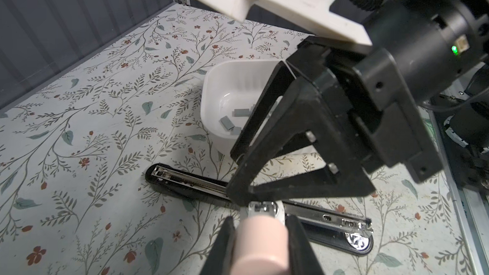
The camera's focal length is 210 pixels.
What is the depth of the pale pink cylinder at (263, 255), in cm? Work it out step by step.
Actual span ≈ 1.9 cm
Edges: (233, 255), (288, 255)
Span in the image = 288 - 233 = 55 px
Depth = focal length × actual span / span in the image = 210 × 1.9 / 55 = 7.3 cm
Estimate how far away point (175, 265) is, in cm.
23.2
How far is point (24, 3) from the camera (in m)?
0.377
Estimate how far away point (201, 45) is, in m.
0.527
